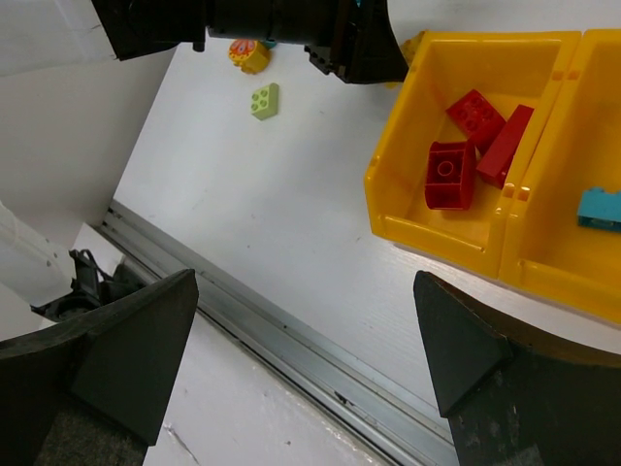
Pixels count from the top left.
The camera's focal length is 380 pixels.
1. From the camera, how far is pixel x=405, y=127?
~333 mm
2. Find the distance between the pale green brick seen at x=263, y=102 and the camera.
~520 mm
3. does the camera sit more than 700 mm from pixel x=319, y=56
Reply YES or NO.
NO
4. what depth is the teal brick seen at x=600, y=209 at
~260 mm
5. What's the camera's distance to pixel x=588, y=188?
~296 mm
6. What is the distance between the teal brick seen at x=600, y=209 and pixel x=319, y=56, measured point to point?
~269 mm
